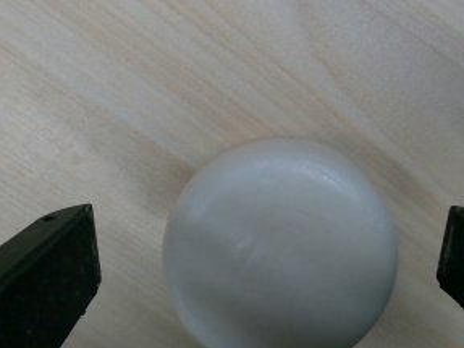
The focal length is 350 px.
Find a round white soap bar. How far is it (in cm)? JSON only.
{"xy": [282, 241], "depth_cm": 9.0}
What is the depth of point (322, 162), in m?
0.090
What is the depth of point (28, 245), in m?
0.069
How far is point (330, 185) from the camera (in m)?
0.089
